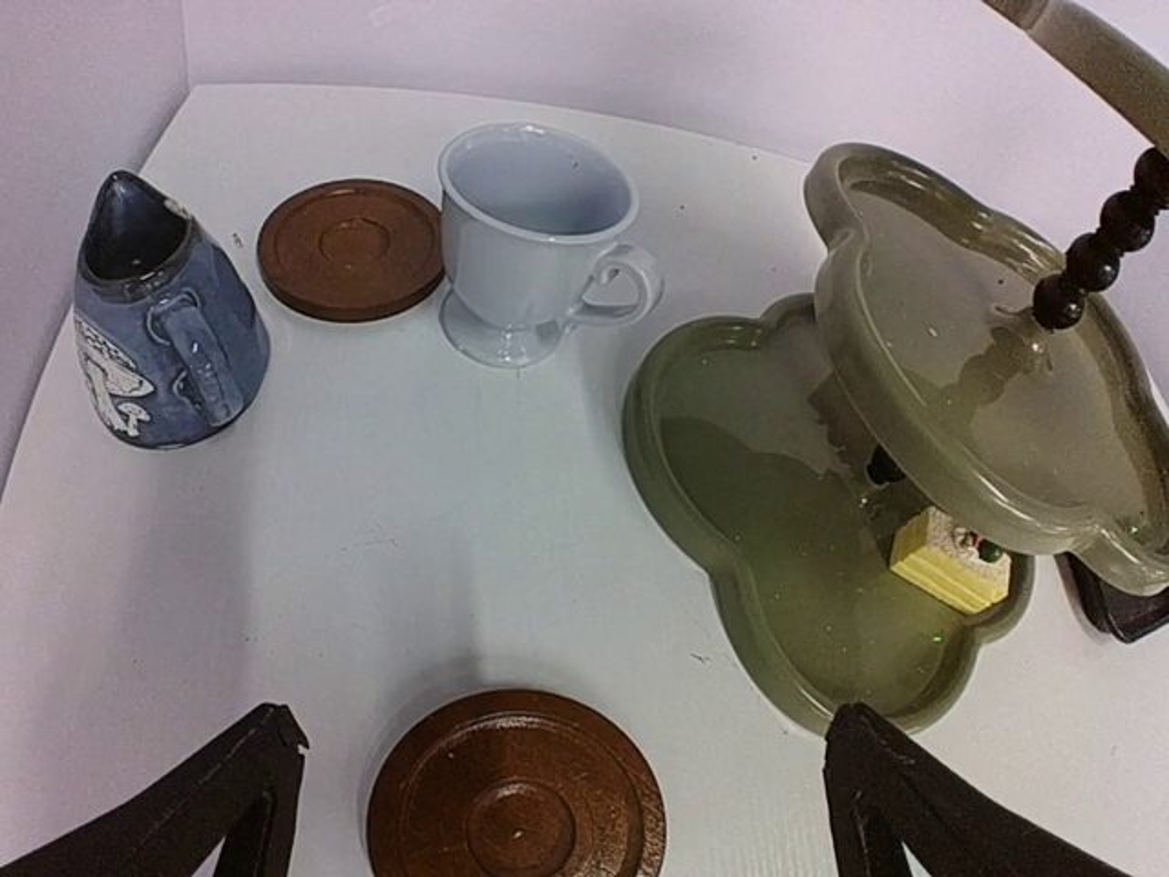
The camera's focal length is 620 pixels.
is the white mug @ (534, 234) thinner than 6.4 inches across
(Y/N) Y.
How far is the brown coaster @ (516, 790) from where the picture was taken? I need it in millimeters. 199
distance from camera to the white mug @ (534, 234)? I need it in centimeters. 22.9
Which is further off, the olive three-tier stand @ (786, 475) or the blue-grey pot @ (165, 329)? olive three-tier stand
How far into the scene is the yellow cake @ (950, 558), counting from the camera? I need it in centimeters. 27.2
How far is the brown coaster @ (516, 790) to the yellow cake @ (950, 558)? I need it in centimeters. 23.7
